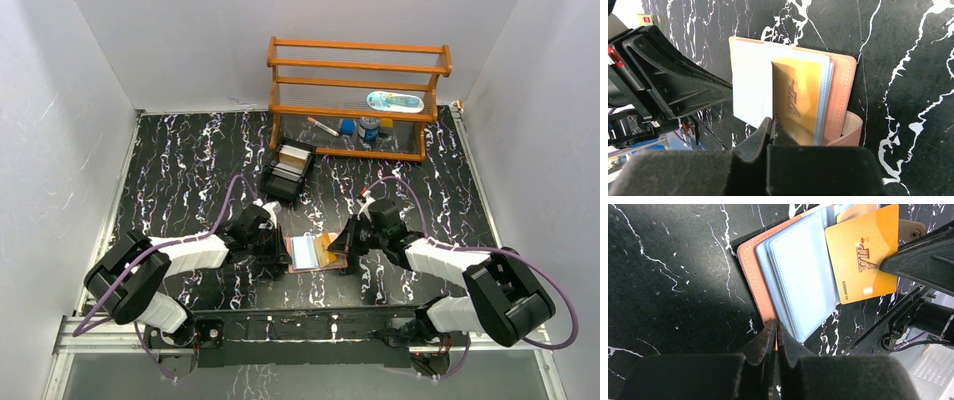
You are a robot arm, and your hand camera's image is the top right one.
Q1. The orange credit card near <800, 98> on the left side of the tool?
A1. No

